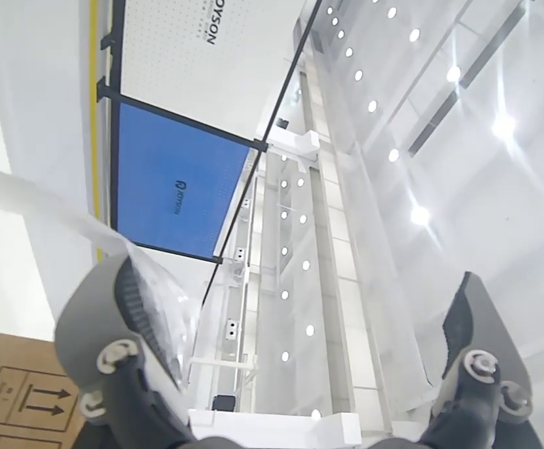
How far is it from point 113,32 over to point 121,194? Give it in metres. roughly 1.225 m
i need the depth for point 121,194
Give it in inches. roughly 110.0 in
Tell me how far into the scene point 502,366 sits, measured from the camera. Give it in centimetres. roughly 7.2 cm
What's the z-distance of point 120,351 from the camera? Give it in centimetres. roughly 7.8 cm
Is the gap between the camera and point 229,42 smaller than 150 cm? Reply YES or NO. NO
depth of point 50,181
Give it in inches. roughly 73.9 in
